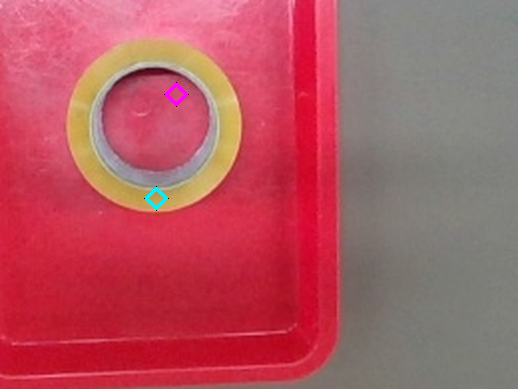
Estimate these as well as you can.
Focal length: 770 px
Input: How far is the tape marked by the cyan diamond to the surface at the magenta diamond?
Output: about 8.2 cm
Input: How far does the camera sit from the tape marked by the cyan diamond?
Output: about 49.9 cm
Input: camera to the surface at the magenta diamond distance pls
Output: about 53.6 cm
